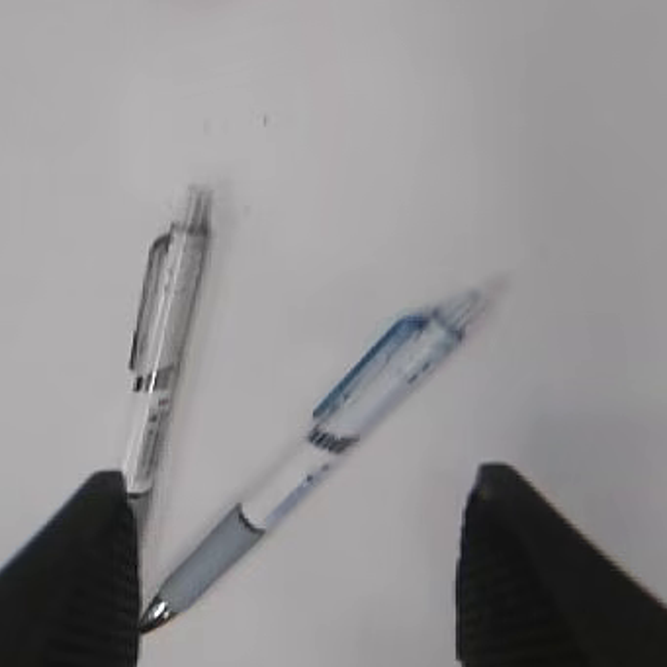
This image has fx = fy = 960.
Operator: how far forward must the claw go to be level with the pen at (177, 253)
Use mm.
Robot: 151mm.
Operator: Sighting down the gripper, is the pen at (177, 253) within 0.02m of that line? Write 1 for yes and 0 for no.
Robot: 0
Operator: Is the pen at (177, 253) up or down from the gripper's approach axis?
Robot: Down.
